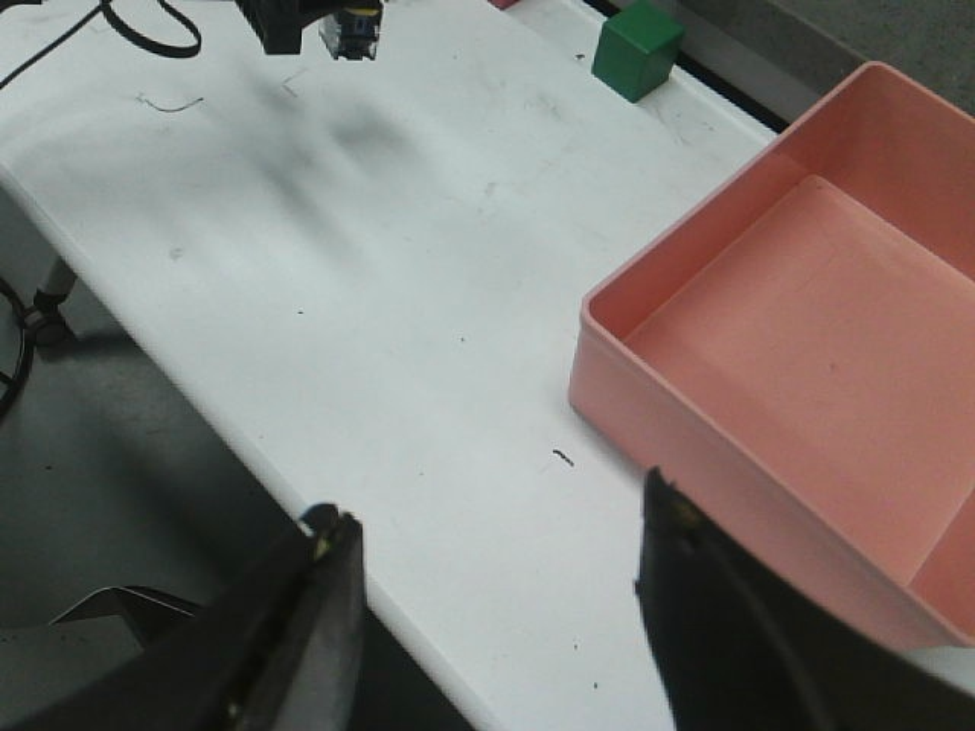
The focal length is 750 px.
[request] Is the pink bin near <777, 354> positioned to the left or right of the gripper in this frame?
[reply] Right.
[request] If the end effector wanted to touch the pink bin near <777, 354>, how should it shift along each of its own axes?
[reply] 19.1 centimetres right, 11.0 centimetres down, 37.3 centimetres forward.
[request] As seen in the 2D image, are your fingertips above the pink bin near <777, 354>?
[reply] No.
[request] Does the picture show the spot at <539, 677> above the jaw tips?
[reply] No.
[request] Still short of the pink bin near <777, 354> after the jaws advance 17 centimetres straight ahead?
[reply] Yes.
